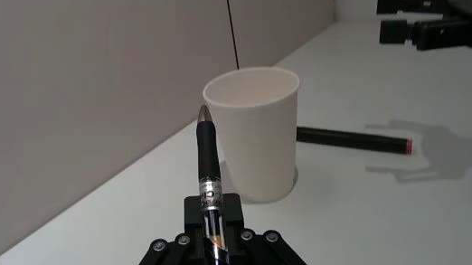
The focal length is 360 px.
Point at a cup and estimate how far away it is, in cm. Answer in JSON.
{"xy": [254, 133], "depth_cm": 29.8}
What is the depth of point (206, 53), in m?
0.533
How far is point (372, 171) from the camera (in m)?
0.361
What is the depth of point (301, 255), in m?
0.279
